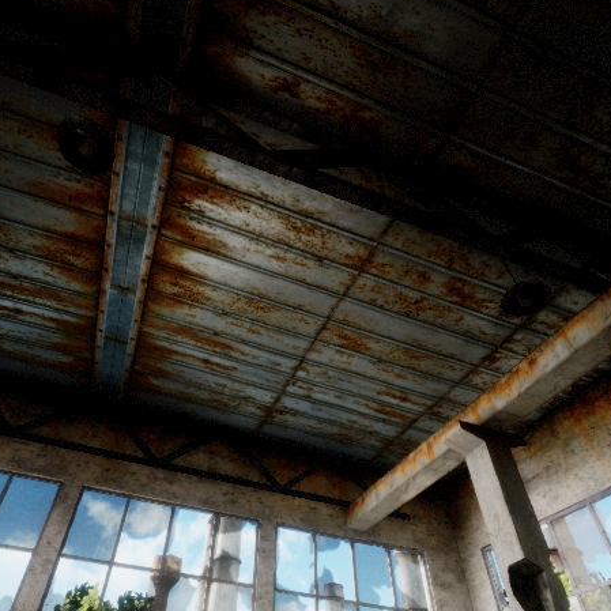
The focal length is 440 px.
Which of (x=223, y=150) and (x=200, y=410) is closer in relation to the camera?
(x=223, y=150)

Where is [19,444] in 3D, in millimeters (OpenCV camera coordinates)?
(-5723, 2774, 7944)

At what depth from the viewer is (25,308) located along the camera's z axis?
7644 millimetres

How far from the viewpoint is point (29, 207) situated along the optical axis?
6384 mm

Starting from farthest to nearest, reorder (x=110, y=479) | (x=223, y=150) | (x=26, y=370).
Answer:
(x=26, y=370), (x=110, y=479), (x=223, y=150)

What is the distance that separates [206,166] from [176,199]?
0.70 metres

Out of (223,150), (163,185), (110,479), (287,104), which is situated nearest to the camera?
(223,150)

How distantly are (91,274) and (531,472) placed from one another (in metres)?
9.62

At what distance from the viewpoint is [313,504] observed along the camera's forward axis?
9.71 meters

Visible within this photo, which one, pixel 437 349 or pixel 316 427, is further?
pixel 316 427

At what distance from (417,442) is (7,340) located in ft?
30.6

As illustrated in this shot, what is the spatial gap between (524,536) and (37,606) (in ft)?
24.6

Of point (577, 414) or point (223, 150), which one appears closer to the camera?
point (223, 150)

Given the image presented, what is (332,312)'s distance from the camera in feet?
25.7

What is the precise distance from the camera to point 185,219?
6.64 m

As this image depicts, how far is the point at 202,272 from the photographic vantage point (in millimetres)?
7272

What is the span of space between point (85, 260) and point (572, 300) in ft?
26.5

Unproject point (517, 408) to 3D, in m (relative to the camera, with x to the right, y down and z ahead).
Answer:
(3.13, 1.57, 6.72)

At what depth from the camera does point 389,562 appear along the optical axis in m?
9.51

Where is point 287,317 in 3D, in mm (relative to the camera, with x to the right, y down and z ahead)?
(-347, 250, 7919)

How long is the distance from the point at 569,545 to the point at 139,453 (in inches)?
2856

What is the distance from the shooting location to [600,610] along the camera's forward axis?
537 inches

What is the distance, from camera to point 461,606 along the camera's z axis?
9.41 m
